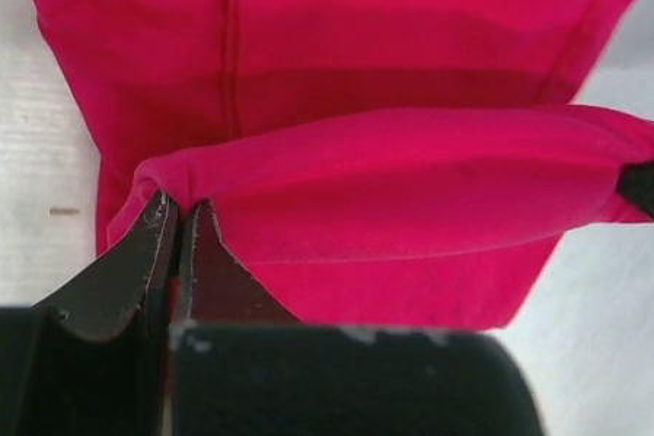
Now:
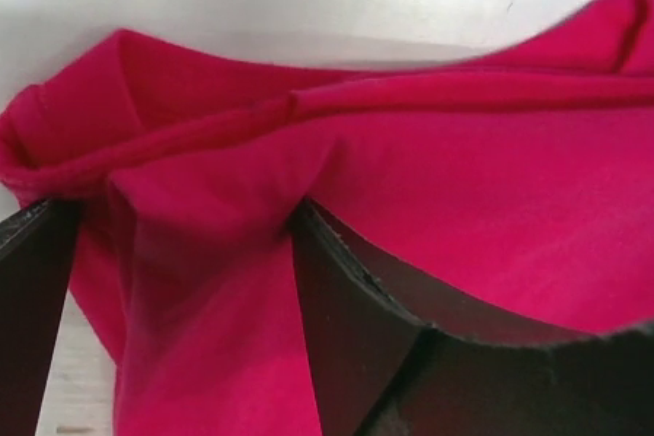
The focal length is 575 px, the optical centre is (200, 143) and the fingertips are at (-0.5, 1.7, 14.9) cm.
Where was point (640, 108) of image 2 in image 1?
out of view
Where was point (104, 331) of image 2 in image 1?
[90, 115]
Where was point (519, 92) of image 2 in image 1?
out of view
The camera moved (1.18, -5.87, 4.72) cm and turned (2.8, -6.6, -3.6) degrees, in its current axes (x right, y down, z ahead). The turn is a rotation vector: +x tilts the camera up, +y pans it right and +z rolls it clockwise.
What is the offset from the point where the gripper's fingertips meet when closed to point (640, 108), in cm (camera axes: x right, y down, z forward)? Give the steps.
Same point in image 1: out of view, so can't triangulate
Estimated depth ≈ 16.5 cm
Right of the camera ≈ 12.8 cm
Down from the camera ≈ -1.0 cm
Offset = (right, down, depth) - fingertips = (12.8, -1.0, 16.5) - (-0.5, 1.7, 14.9) = (13.3, -2.7, 1.6) cm
Is that point where the fingertips would close? no
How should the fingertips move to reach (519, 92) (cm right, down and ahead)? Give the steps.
Same point in image 1: out of view, so can't triangulate
Estimated depth ≈ 15.6 cm
Right of the camera = (x - centre x) · depth / focal length = (519 - 200) · 15.6 / 575 = 8.7 cm
Down from the camera = (y - centre y) · depth / focal length = (92 - 143) · 15.6 / 575 = -1.4 cm
Offset = (right, down, depth) - fingertips = (8.7, -1.4, 15.6) - (-0.5, 1.7, 14.9) = (9.2, -3.1, 0.7) cm
Is that point where the fingertips would close? no
